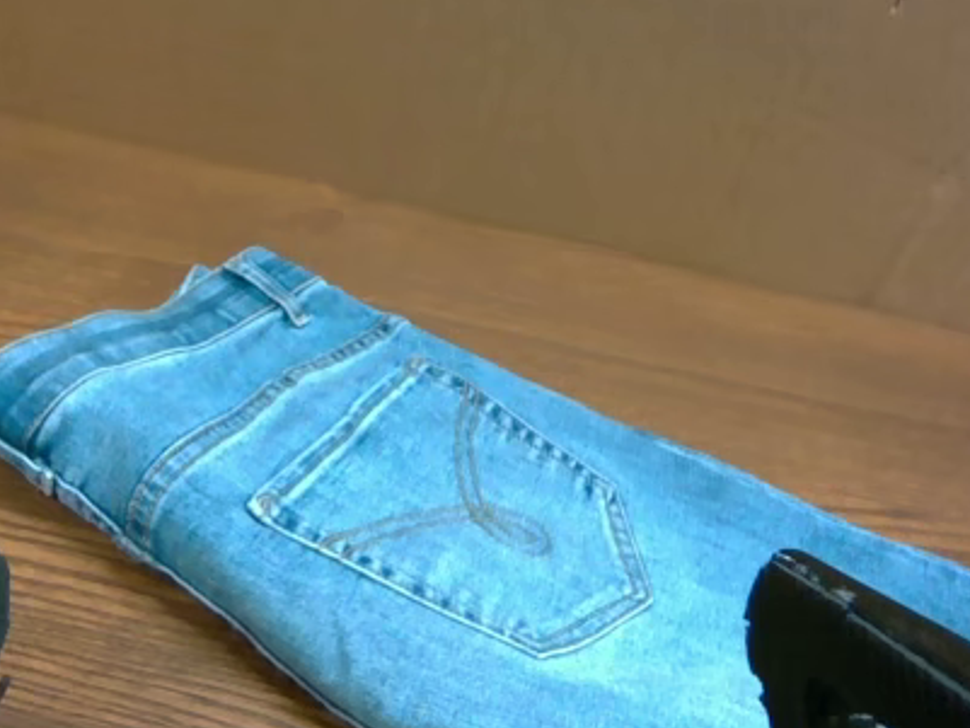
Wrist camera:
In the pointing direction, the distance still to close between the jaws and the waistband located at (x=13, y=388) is 18 cm.
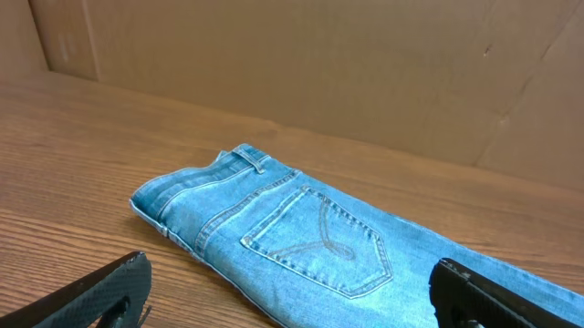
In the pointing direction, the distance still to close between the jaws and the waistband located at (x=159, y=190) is 19 cm.
